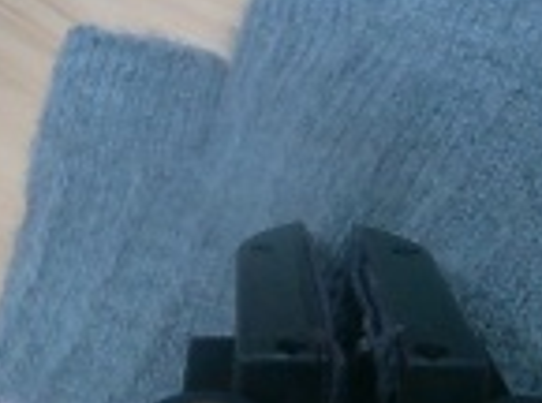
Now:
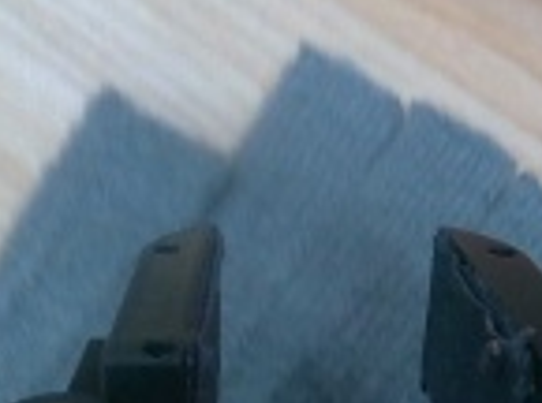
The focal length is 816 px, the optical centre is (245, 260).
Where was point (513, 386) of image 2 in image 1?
on the gripper
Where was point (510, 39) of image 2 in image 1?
out of view
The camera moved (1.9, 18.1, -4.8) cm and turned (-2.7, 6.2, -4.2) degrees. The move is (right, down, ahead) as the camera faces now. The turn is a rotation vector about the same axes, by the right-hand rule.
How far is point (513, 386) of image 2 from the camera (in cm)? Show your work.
Same point in image 1: it moves with the camera, so can't triangulate
Estimated depth ≈ 7.3 cm
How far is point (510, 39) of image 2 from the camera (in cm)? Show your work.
Same point in image 1: out of view, so can't triangulate
Estimated depth ≈ 17.8 cm
